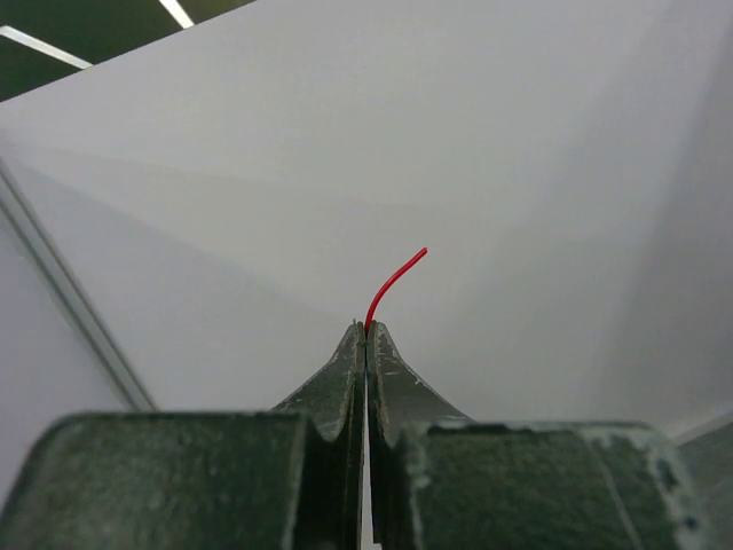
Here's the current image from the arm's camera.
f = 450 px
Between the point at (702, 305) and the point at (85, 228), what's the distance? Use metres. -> That's roughly 1.021 m.
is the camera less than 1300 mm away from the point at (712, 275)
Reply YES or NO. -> YES
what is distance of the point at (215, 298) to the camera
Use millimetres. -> 676 mm or so.
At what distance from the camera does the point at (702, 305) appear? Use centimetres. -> 80.4 cm.
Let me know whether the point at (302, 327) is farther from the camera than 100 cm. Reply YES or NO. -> NO
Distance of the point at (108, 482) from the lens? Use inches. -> Looks like 1.2 in.
